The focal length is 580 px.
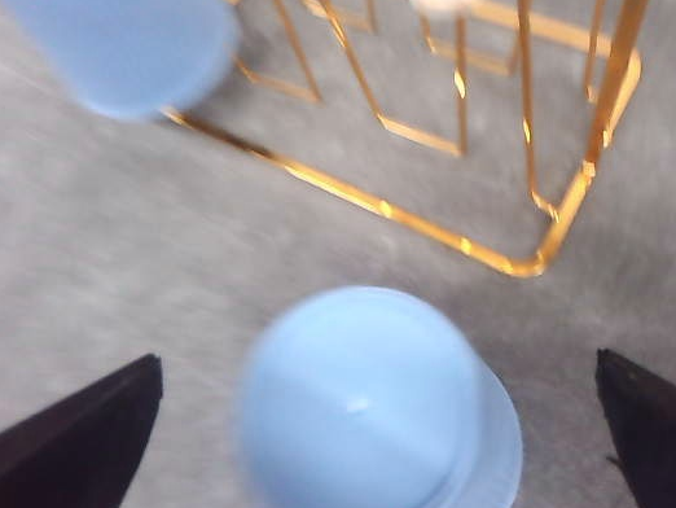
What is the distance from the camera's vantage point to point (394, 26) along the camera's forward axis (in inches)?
12.31

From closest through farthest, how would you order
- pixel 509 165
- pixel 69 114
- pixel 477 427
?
pixel 477 427 → pixel 509 165 → pixel 69 114

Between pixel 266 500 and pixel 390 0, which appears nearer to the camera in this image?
pixel 266 500

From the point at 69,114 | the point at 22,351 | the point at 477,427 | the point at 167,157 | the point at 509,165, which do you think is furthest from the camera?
the point at 69,114

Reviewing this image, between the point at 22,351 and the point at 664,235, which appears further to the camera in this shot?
the point at 22,351

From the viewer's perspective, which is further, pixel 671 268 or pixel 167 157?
pixel 167 157

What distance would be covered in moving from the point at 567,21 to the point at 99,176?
256 millimetres

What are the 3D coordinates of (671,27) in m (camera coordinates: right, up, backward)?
(0.163, 0.111, -0.274)

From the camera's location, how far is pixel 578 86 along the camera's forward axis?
0.273 metres

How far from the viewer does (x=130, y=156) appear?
31.8cm

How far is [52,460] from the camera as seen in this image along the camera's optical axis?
8.6cm

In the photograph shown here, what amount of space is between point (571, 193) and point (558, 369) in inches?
3.05

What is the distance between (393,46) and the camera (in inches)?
12.10

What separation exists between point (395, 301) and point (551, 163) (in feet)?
0.507

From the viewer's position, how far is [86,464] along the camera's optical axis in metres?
0.093

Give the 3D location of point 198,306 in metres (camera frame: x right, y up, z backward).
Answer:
(-0.063, -0.024, -0.275)

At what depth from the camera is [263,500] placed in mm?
131

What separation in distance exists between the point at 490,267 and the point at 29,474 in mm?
200

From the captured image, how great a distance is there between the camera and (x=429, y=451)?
0.418 feet

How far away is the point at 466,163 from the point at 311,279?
3.56 inches

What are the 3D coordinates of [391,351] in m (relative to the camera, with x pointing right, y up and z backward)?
(0.013, -0.023, -0.137)

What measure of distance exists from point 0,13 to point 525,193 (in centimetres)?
35.3

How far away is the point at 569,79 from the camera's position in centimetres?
27.6
